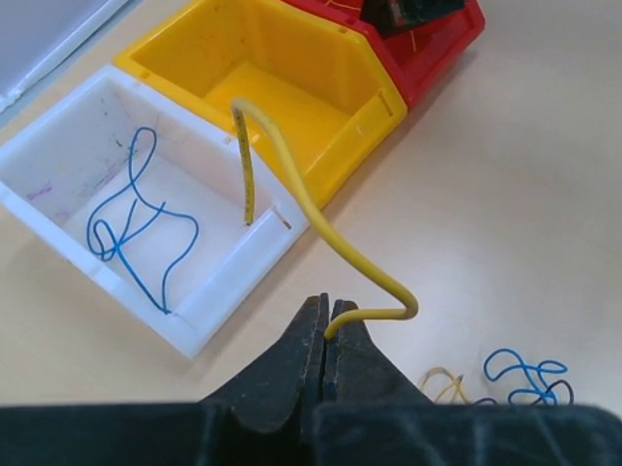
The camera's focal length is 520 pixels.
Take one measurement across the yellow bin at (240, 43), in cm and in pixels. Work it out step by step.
Physical size ≈ 17.6 cm
Opposite edges: (182, 11), (376, 145)
Size in pixels = √((376 - 182)² + (145 - 11)²) = 236 px
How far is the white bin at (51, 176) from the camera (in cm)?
34.2
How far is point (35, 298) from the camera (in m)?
0.361
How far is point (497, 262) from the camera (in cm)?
36.0
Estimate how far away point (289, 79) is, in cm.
44.2
